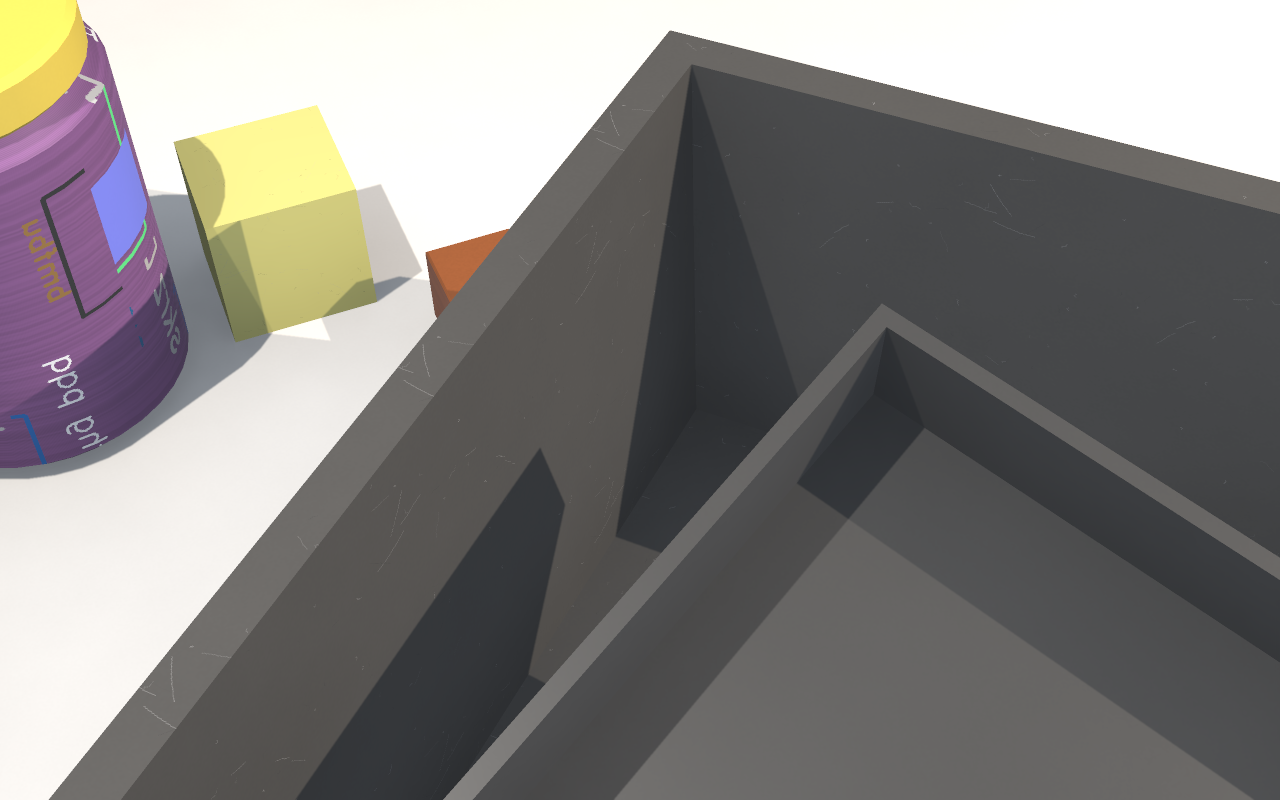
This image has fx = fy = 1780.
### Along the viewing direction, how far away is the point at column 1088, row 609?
35.7 cm, roughly.

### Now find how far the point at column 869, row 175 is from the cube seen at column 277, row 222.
Roughly 18.2 cm in a straight line.

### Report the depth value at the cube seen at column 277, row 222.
I'd say 50.8 cm.

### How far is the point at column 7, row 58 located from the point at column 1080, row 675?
It's about 28.4 cm.

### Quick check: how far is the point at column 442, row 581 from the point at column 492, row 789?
Straight line: 6.7 cm.

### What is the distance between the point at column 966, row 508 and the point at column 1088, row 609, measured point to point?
Around 3.2 cm, point to point.

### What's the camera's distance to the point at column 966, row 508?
Looks like 36.9 cm.

